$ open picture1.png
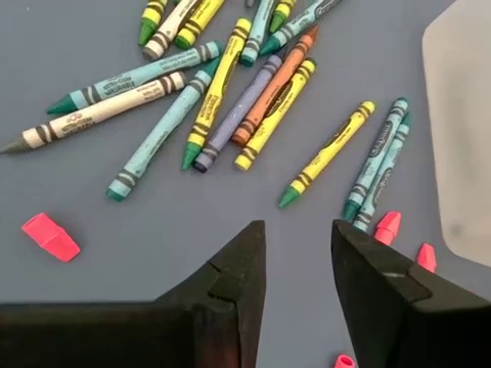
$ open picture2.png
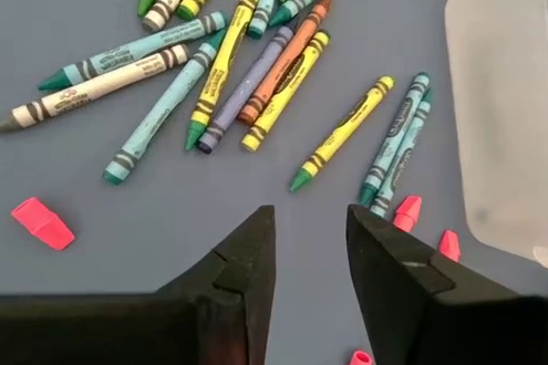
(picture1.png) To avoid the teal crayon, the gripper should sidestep right.
